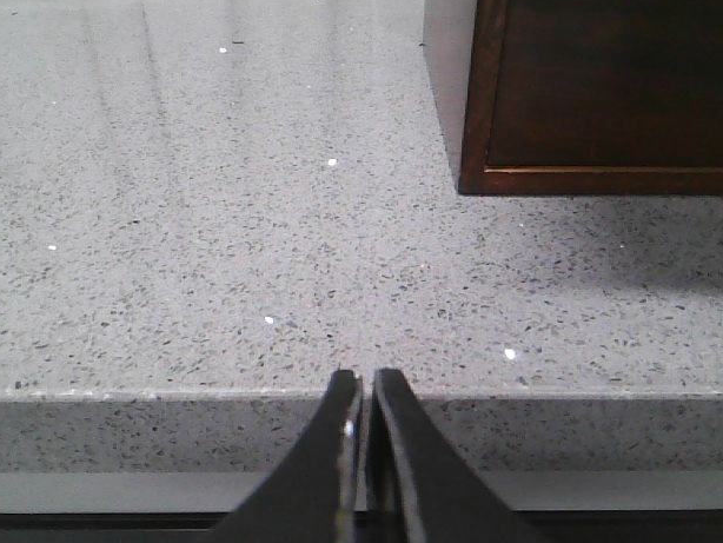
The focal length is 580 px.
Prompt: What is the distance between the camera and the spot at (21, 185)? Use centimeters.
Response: Somewhere near 29.9 cm.

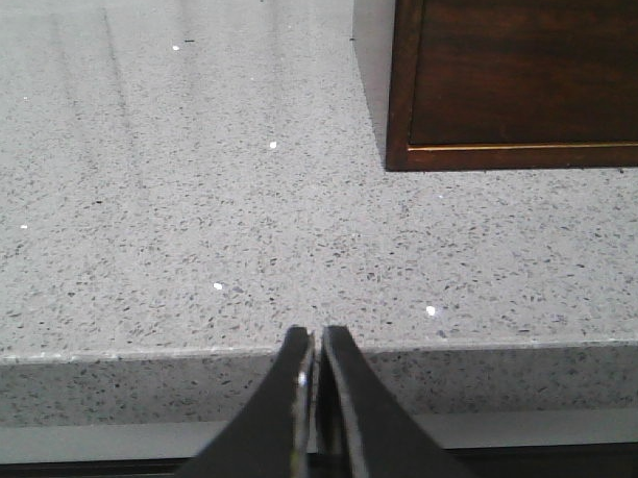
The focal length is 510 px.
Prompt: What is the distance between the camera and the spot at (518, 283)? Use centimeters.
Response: Somewhere near 20.8 cm.

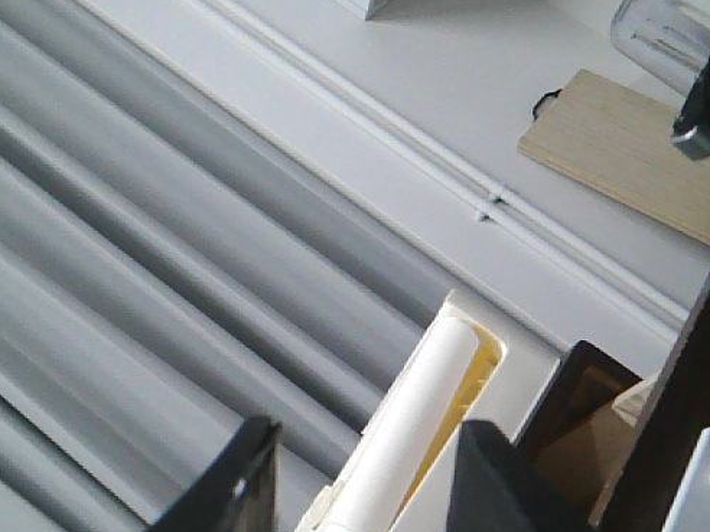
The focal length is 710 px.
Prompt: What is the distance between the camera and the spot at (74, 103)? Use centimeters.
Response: Somewhere near 118.0 cm.

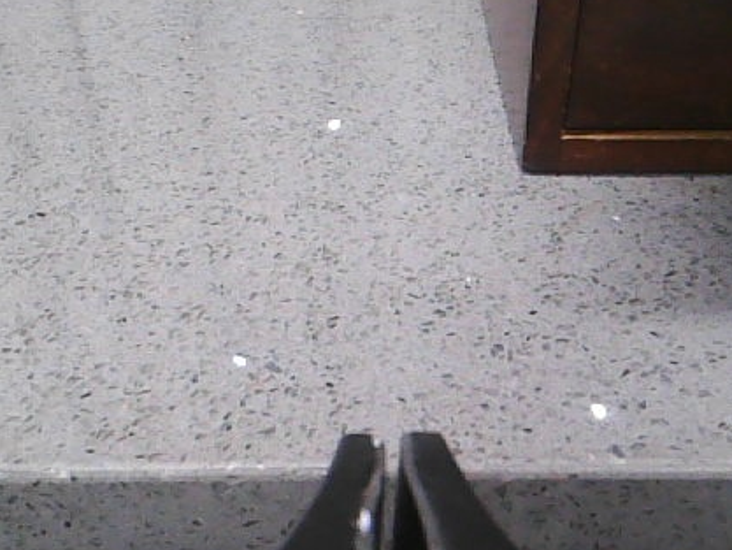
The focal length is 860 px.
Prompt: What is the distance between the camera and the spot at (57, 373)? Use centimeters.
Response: Somewhere near 21.1 cm.

